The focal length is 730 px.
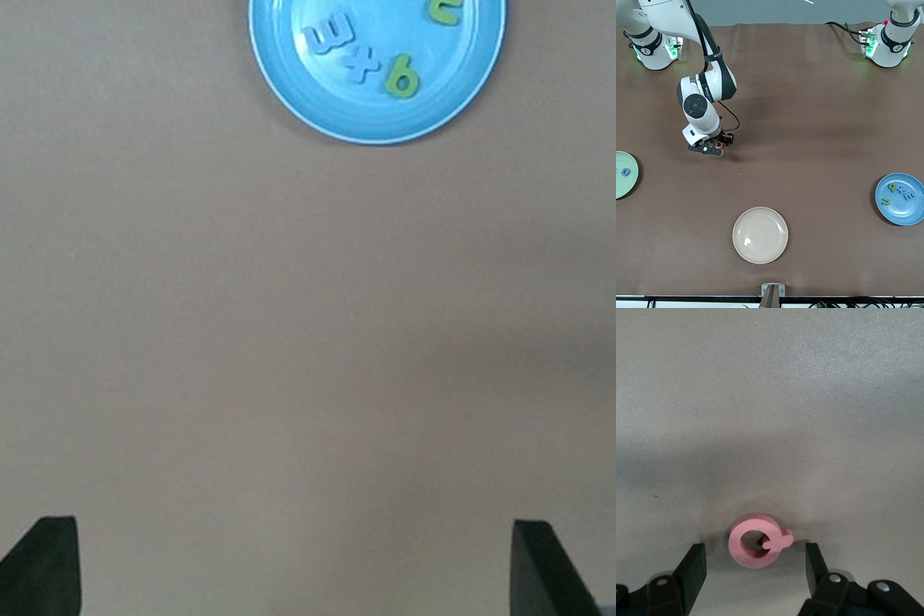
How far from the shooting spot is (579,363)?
63.5cm

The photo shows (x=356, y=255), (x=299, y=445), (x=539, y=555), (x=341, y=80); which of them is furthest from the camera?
(x=299, y=445)

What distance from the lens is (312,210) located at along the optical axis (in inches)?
24.47

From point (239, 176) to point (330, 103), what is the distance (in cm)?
9.8

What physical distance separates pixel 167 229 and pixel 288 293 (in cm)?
11.8

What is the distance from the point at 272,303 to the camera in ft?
2.108

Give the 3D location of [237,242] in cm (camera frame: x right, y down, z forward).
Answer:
(-6.0, -5.7, 63.3)

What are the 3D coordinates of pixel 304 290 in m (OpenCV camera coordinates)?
(-0.002, -0.016, 0.638)

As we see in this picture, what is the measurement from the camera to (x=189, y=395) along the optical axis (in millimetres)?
668

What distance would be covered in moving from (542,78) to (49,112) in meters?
0.411

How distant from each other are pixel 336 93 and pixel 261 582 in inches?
17.95

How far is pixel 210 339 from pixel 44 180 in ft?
0.645

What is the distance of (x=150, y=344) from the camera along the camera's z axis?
0.660 m

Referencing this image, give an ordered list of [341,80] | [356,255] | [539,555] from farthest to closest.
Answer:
[356,255] > [341,80] > [539,555]

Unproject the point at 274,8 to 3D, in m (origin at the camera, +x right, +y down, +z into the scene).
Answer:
(-0.026, -0.238, 0.574)

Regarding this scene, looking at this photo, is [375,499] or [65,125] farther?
[375,499]

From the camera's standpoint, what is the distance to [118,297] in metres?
0.652

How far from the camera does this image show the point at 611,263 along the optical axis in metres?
0.613

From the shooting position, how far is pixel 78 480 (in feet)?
2.282

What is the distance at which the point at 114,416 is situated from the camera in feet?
2.225

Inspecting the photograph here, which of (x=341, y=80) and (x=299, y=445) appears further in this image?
(x=299, y=445)

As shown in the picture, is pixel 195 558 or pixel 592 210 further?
pixel 195 558

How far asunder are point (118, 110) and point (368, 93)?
0.210 meters
